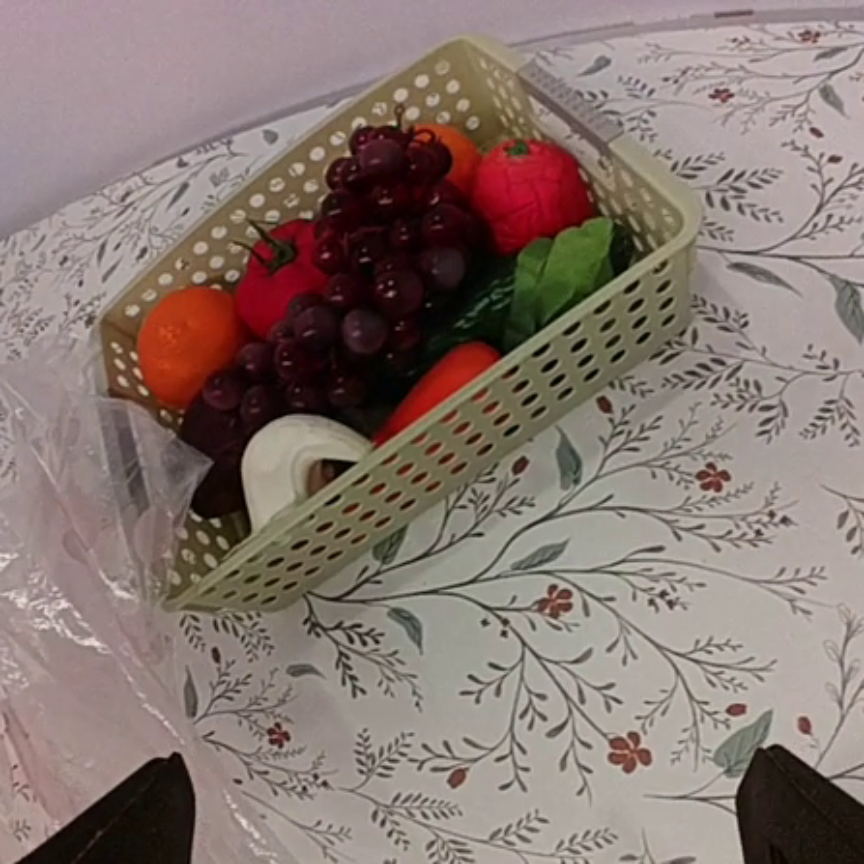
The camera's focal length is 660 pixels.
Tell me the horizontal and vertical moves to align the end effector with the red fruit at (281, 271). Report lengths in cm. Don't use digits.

left: nine centimetres / up: four centimetres

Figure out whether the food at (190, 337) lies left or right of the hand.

left

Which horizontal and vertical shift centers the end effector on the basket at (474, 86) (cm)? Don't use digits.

right: one centimetre / up: fourteen centimetres

